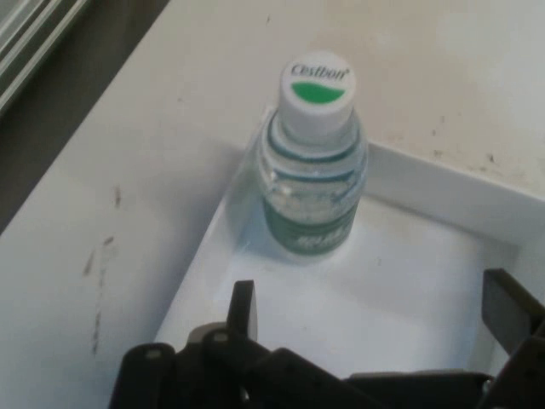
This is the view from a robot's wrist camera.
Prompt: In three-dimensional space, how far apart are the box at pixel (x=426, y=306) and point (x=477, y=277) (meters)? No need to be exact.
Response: Just about 0.04 meters.

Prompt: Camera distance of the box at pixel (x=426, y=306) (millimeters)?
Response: The depth is 359 millimeters.

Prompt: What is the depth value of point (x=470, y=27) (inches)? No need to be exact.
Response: About 18 inches from the camera.

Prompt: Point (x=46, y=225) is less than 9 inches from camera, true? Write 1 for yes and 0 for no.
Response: 0

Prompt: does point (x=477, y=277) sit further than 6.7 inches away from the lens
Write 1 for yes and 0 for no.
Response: 1

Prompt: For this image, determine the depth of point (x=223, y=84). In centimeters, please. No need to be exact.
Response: Roughly 44 centimeters from the viewpoint.

